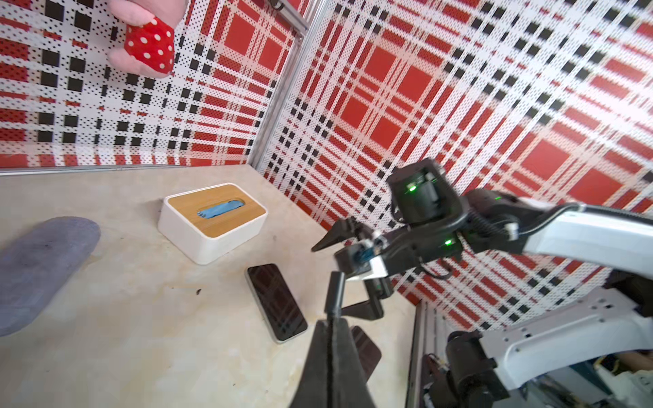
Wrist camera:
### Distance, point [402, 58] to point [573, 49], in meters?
Roughly 0.362 m

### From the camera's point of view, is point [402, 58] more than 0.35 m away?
Yes

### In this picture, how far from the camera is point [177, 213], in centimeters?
Roughly 39.8 cm

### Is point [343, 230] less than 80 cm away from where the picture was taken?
Yes

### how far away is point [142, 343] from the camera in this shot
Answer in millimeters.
Roughly 286 mm

